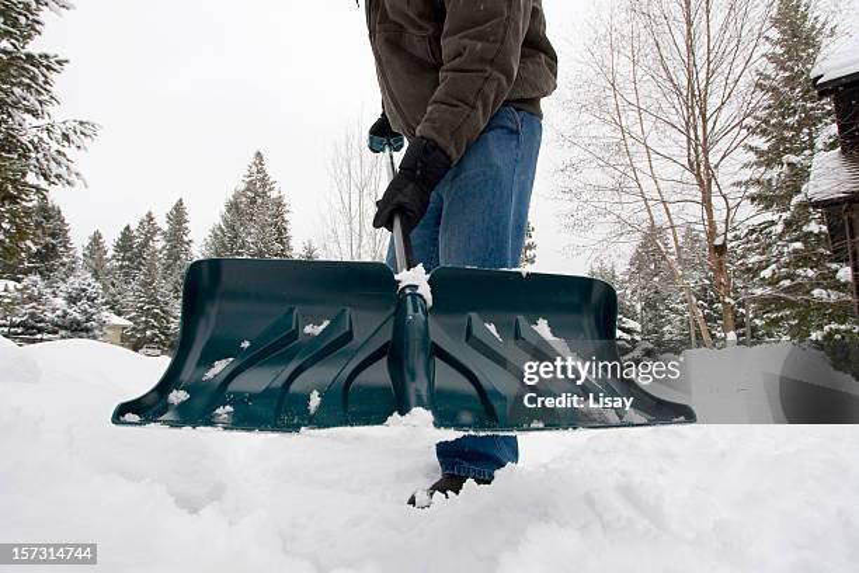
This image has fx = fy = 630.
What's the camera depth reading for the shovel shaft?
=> About 1.016 meters from the camera.
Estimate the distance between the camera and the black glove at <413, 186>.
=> Its depth is about 1.007 meters.
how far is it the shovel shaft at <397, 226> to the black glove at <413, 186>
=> Straight line: 0.070 meters.
